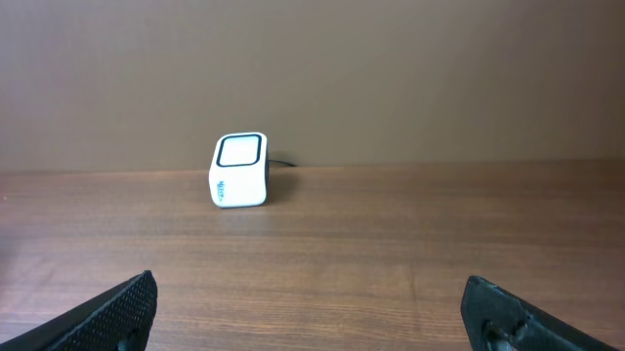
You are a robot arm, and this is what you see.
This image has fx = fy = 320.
I wonder if the spot at pixel [25, 214] is further away from the camera than the spot at pixel [132, 145]. -> No.
What is the depth separation between the spot at pixel [330, 335] and the spot at pixel [395, 129], the farther of the two? -> Close to 307 millimetres.
Find the distance between the spot at pixel [25, 214] and the spot at pixel [132, 145]. -> They're about 214 millimetres apart.
